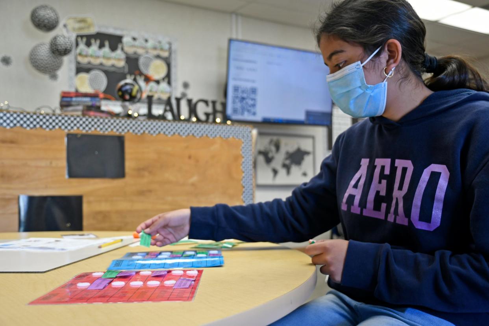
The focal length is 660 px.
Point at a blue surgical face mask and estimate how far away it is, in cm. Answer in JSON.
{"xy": [358, 91], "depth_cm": 133.2}
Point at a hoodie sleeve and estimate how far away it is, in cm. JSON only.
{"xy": [275, 213], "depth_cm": 141.3}
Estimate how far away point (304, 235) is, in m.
1.414
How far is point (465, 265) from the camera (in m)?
1.120
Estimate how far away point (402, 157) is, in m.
1.256
